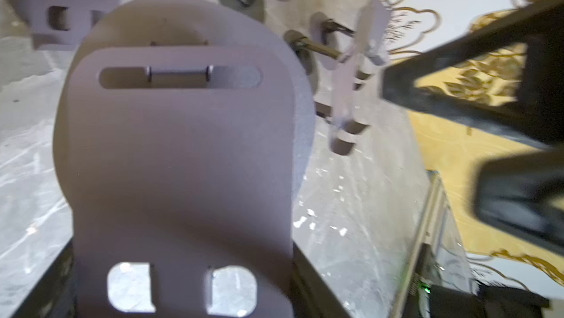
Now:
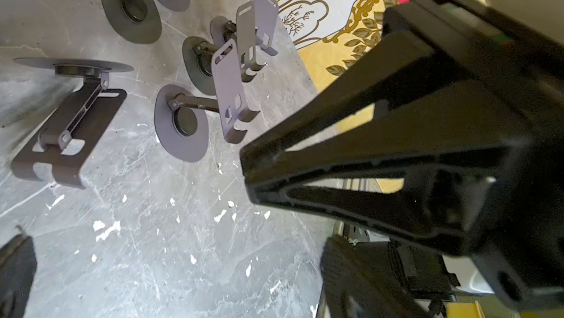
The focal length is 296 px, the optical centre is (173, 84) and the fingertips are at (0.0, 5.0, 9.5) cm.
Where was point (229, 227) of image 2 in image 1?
[307, 236]
